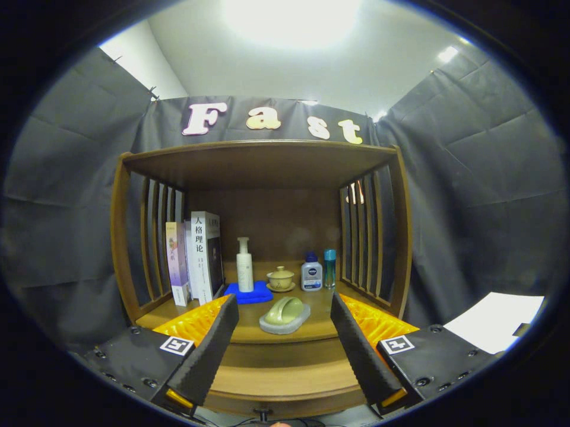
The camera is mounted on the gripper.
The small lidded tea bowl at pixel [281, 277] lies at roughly 52.5 cm from the camera.
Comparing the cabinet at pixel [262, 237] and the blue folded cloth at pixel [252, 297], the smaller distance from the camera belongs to the blue folded cloth.
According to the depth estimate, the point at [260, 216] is 64.3 cm from the camera.
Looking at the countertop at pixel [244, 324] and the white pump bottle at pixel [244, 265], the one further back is the white pump bottle.
